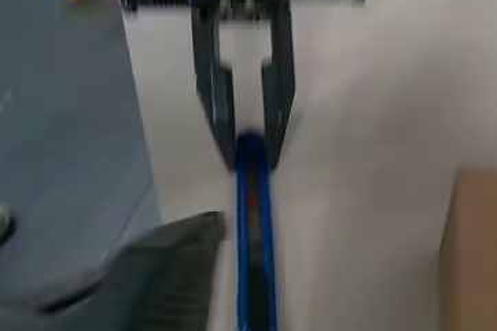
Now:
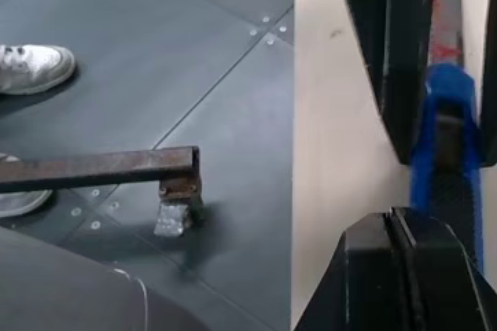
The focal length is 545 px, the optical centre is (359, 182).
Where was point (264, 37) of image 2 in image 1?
hidden
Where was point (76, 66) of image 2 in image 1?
[11, 220]
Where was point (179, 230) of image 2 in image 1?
hidden
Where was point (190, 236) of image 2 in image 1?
out of view
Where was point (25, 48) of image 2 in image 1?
out of view
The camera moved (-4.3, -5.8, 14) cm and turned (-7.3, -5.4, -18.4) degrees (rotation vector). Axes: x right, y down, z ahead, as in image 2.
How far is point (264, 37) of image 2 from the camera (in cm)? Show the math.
Match in image 1: hidden, so can't triangulate
Depth ≈ 106.3 cm
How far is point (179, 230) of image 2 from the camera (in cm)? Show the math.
Match in image 1: hidden, so can't triangulate
Depth ≈ 81.8 cm
